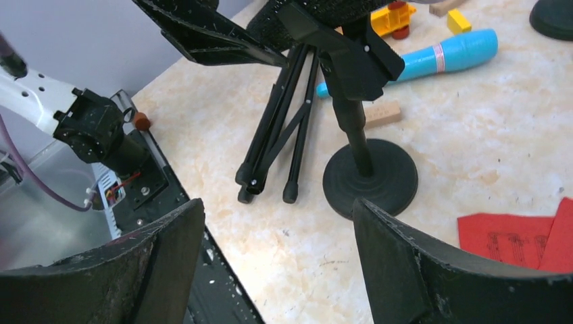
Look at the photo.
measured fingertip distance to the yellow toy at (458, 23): 42.2 centimeters.
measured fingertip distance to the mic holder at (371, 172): 21.0 centimeters.
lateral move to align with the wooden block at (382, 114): 13.1 centimeters right.
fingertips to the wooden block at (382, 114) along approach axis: 21.6 centimeters.
